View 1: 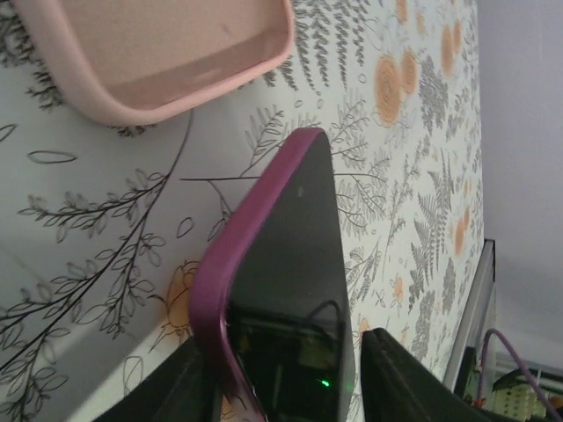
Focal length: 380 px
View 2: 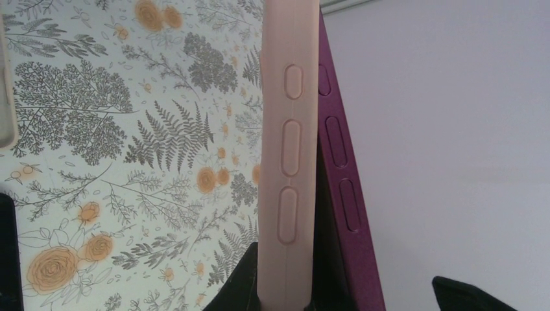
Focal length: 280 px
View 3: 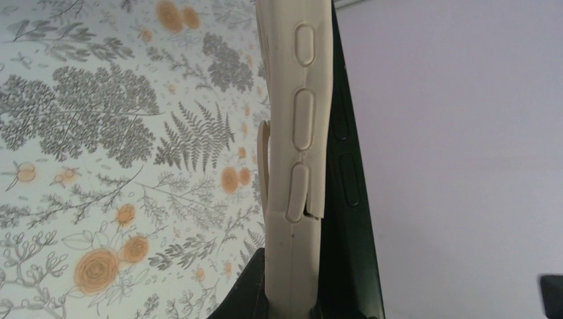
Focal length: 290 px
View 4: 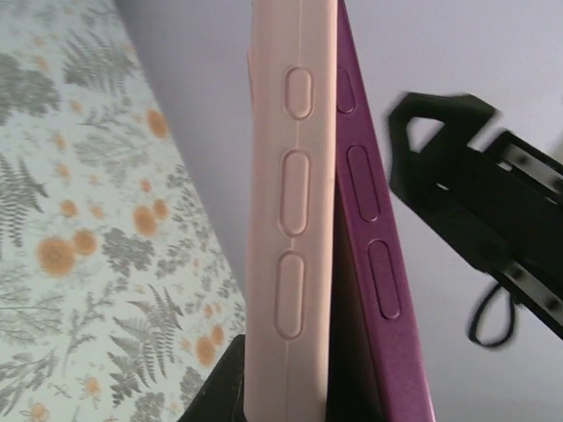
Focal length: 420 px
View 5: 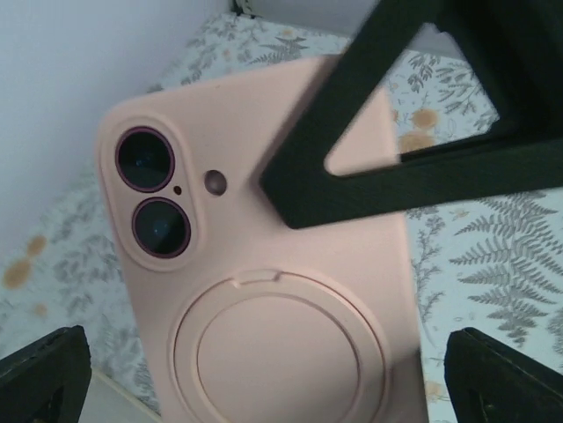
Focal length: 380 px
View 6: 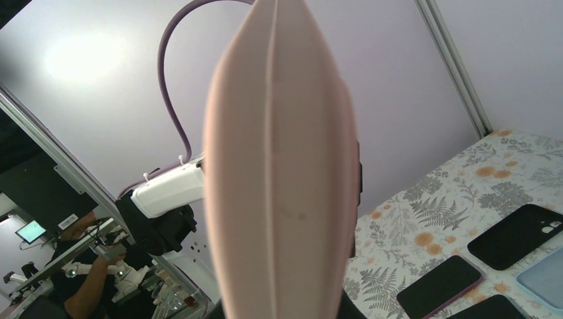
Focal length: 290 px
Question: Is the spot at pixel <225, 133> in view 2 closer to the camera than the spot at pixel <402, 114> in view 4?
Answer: no

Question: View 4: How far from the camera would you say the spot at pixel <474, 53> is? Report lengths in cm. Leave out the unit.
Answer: 57.8

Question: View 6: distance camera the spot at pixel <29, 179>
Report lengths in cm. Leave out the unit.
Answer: 82.4

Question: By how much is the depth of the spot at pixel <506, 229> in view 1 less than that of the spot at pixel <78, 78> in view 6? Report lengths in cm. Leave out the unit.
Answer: 12.2

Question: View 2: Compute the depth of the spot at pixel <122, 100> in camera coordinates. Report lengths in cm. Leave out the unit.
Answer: 32.3

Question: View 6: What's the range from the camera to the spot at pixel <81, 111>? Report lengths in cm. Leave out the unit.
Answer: 74.9

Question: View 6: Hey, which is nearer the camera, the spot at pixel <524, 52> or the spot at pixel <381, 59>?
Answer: spot at pixel <524, 52>

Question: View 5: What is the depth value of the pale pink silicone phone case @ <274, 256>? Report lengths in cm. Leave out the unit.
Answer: 9.1

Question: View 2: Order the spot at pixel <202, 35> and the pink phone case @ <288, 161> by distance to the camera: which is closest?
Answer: pink phone case @ <288, 161>

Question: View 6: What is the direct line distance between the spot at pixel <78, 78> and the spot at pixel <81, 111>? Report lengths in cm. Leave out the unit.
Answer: 8.5

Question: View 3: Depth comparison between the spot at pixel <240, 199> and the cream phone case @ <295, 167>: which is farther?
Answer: spot at pixel <240, 199>

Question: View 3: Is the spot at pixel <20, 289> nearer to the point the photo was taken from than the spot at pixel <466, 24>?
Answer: yes

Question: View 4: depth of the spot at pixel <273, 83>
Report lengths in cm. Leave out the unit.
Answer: 6.0

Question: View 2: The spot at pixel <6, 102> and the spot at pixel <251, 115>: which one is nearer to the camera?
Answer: spot at pixel <6, 102>

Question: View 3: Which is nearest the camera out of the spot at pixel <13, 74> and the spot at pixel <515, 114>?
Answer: spot at pixel <13, 74>

